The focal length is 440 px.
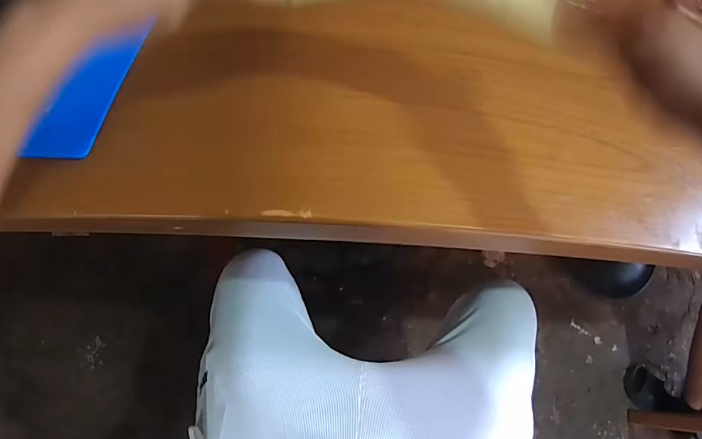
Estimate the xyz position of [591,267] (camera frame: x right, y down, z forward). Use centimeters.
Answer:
(76.7, 13.2, 124.5)

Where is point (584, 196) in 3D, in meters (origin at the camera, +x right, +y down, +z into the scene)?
(0.257, -0.033, 0.437)

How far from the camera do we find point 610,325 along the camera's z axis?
118.1 centimetres

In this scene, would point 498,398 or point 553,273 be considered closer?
point 498,398

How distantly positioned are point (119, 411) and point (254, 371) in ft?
2.431

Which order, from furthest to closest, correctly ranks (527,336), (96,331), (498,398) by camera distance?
(96,331) > (527,336) > (498,398)

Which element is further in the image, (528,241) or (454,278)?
(454,278)

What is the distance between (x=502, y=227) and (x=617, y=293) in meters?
1.098

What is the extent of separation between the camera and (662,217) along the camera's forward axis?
1.466ft

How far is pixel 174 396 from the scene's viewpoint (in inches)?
38.94

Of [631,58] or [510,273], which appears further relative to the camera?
[510,273]

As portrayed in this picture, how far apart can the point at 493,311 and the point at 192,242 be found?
2.539 ft

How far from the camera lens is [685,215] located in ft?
1.484

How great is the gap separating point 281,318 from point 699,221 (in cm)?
61.5

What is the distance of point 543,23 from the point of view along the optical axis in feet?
1.044

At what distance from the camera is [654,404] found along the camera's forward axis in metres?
1.064

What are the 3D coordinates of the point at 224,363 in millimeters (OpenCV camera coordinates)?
(-172, 192, 554)

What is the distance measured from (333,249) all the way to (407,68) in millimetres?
745

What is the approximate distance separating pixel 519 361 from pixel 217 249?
80.3 cm

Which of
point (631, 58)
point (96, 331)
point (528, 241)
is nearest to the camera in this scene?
point (631, 58)

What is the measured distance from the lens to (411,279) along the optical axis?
1.200 metres

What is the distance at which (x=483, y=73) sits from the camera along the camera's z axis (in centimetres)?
46.4

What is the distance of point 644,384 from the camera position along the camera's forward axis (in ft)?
3.566
